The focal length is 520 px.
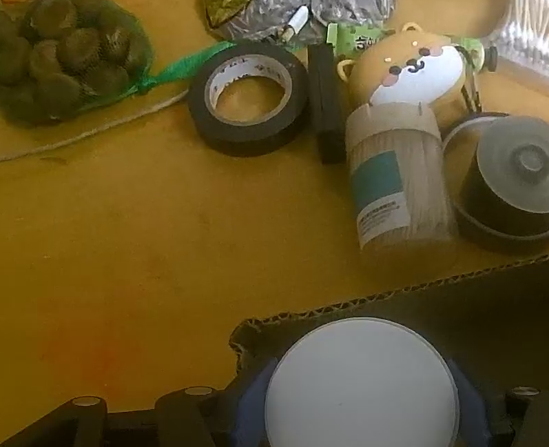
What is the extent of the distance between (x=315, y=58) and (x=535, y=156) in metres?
0.128

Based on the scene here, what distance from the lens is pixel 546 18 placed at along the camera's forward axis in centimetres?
28.2

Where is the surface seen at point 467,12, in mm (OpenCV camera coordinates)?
(129, -150, 320)

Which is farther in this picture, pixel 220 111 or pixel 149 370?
pixel 220 111

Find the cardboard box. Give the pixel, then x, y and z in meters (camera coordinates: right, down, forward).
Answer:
(506, 273), at (0.081, 0.017, 0.167)

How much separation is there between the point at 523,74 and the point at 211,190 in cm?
20.0

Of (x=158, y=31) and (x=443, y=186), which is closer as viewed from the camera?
(x=443, y=186)

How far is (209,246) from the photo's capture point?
10.31 inches

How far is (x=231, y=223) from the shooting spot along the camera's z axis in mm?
266

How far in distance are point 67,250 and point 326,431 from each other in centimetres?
21.0

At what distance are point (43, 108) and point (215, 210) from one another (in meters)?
0.133

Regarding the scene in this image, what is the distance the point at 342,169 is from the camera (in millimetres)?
272

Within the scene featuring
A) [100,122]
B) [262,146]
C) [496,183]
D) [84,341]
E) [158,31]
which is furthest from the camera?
[158,31]

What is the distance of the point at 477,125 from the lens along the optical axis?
10.59 inches

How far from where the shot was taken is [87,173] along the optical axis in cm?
29.3

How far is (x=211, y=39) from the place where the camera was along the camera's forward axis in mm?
330

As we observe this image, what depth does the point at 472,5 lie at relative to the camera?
0.322m

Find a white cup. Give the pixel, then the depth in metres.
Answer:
[361, 414], 0.108 metres

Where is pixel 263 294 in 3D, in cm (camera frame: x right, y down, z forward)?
(-0.6, 3.4, 24.7)
